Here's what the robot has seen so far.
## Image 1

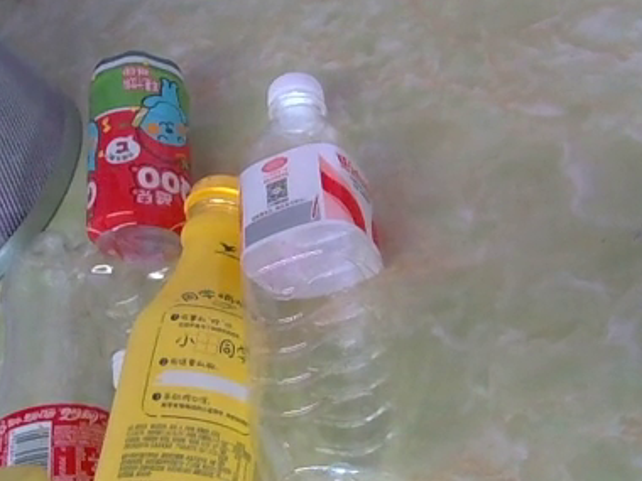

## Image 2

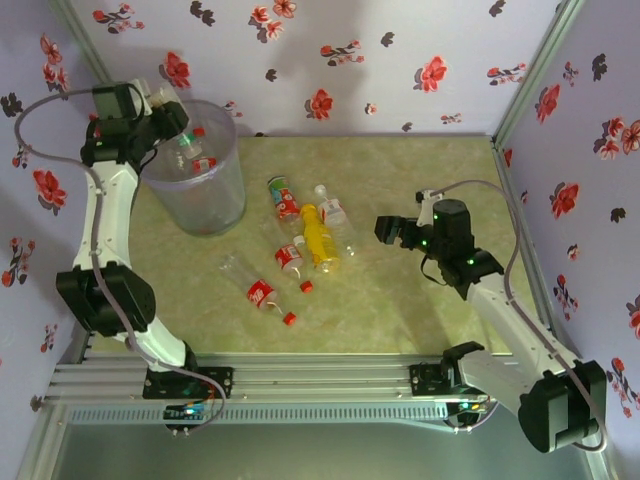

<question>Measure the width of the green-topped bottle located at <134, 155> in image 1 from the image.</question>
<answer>Around 5.7 cm</answer>
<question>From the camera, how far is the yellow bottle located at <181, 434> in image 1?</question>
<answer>Around 26.6 cm</answer>
